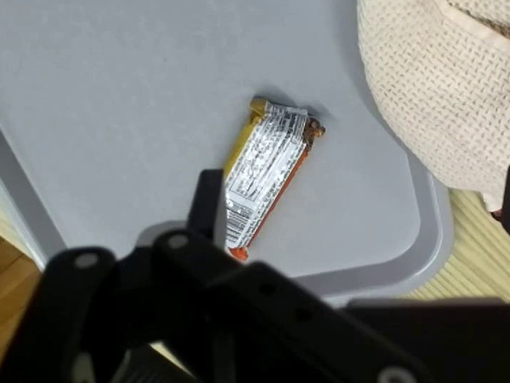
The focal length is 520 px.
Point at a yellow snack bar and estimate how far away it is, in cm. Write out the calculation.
Pixel: (267, 174)
Endpoints: (228, 157), (283, 191)
Size in pixels = sqrt((283 - 228)^2 + (191 - 157)^2) = 65 px
Physical size ≈ 4.1 cm
Depth = focal length * physical size / size in pixels = 520 * 4.1 / 65 = 32.8 cm
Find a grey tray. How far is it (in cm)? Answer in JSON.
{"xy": [128, 56], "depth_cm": 33.0}
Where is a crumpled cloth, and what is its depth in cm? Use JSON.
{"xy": [483, 84], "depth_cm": 28.2}
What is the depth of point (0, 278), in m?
1.460
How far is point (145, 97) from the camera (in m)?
0.342
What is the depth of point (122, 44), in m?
0.327
